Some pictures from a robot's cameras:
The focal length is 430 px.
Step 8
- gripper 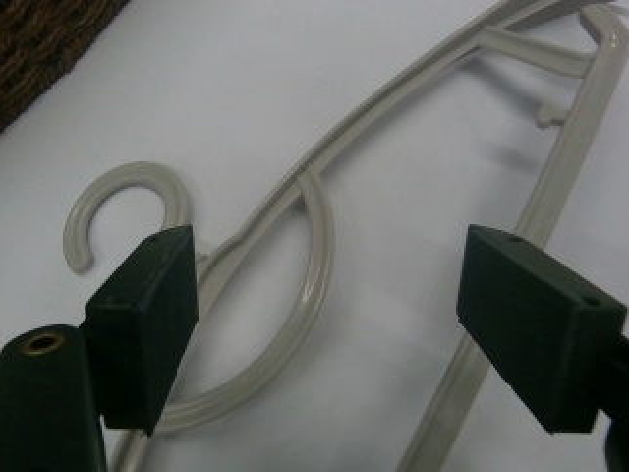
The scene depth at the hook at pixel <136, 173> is 207 millimeters.
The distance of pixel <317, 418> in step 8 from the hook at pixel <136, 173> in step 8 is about 142 millimeters.
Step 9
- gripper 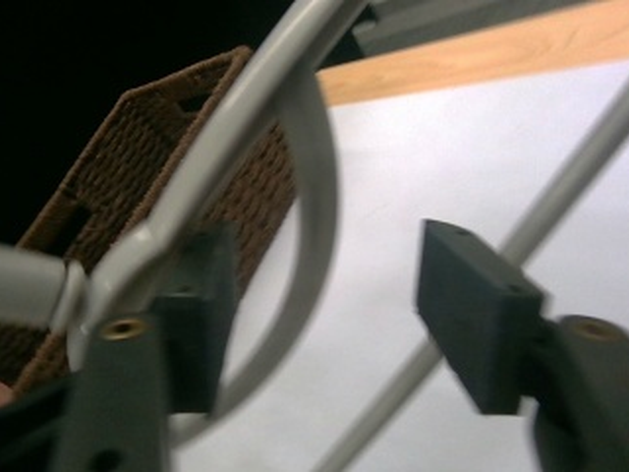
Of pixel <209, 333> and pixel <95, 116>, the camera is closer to pixel <209, 333>.
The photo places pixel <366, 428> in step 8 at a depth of 157 millimeters.
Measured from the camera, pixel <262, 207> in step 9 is 376 millimeters away.
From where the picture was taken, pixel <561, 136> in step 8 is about 155 millimeters away.
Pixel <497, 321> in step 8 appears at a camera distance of 89 millimeters.
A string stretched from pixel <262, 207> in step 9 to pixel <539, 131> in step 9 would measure 219 millimeters.
